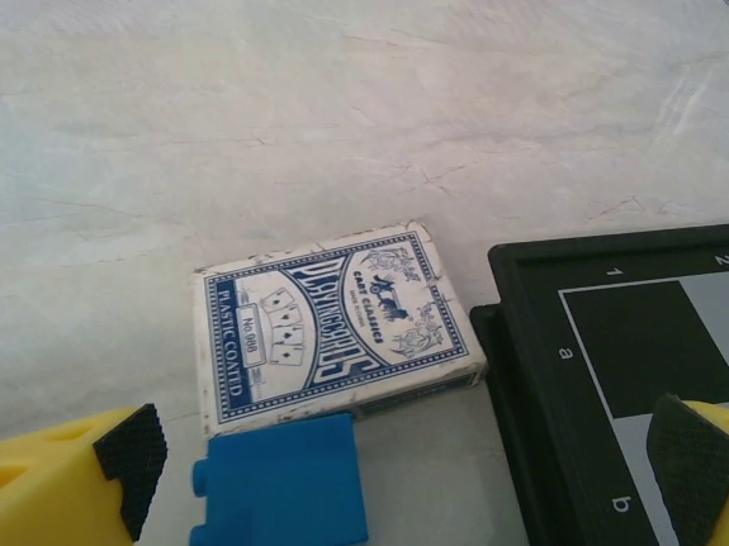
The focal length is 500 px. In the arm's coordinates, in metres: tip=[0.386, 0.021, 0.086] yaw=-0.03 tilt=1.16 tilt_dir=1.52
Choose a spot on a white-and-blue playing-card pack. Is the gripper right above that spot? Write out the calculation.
White-and-blue playing-card pack: pixel (350, 323)
Where the gripper would land: (395, 518)
Gap right in the picture ≈ -0.017 m
Gap up in the picture ≈ 0.056 m
Picture right, in the arm's axes = (cos(yaw), sin(yaw)) = (cos(-0.03), sin(-0.03)) = (1.000, -0.030)
Picture up, in the arm's axes = (-sin(yaw), cos(yaw)) = (0.030, 1.000)
Move = gap right · picture right + gap up · picture up = -0.017 · (1.000, -0.030) + 0.056 · (0.030, 1.000) = (-0.015, 0.057) m
Goal = tip + move = (0.386, 0.021) + (-0.015, 0.057) = (0.371, 0.078) m
Length of the move = √((-0.015)² + 0.057²) = 0.059 m
Lined up (within 0.02 m)? 0.059 ≥ 0.02, so no
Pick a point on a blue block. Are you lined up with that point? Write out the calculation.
Blue block: pixel (280, 485)
Where the gripper would land: (395, 518)
Gap right in the picture ≈ -0.030 m
Gap up in the picture ≈ 0.001 m
Picture right, in the arm's axes = (cos(yaw), sin(yaw)) = (cos(-0.03), sin(-0.03)) = (1.000, -0.030)
Picture up, in the arm's axes = (-sin(yaw), cos(yaw)) = (0.030, 1.000)
Move = gap right · picture right + gap up · picture up = -0.030 · (1.000, -0.030) + 0.001 · (0.030, 1.000) = (-0.030, 0.002) m
Goal = tip + move = (0.386, 0.021) + (-0.030, 0.002) = (0.356, 0.023) m
Length of the move = √((-0.030)² + 0.002²) = 0.030 m
Lined up (within 0.02 m)? 0.030 ≥ 0.02, so no
